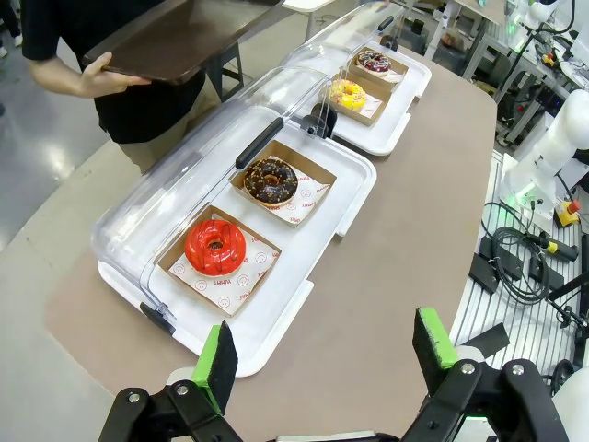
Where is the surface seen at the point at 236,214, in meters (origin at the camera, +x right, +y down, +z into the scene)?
(-0.096, -0.019, 0.553)

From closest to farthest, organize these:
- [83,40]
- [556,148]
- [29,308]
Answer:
1. [83,40]
2. [556,148]
3. [29,308]

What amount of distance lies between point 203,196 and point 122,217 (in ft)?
0.330

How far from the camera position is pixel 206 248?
48.0 centimetres

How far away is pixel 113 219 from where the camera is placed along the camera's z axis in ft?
1.153

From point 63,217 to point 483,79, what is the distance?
10.646ft

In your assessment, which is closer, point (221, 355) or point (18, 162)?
point (221, 355)

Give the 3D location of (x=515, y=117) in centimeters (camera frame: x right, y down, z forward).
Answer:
(183.9, -89.4, 222.6)

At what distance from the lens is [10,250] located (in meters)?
1.279

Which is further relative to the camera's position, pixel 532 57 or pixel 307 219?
pixel 532 57

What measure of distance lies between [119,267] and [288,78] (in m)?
0.375

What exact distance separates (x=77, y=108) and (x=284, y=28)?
5.674 feet

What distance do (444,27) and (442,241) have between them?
2030mm

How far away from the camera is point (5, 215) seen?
1.271 metres

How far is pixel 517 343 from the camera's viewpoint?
25.81 inches

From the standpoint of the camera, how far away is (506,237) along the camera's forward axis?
800 millimetres

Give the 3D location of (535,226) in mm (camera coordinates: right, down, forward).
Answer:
(738, 2, 831)

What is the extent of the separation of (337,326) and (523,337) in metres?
0.556

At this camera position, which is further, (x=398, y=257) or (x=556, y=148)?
(x=556, y=148)

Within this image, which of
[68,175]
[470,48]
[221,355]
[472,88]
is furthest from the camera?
[470,48]

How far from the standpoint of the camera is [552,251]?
76.9cm

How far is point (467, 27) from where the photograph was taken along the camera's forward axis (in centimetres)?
312.5

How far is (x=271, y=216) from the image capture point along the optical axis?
1.825ft
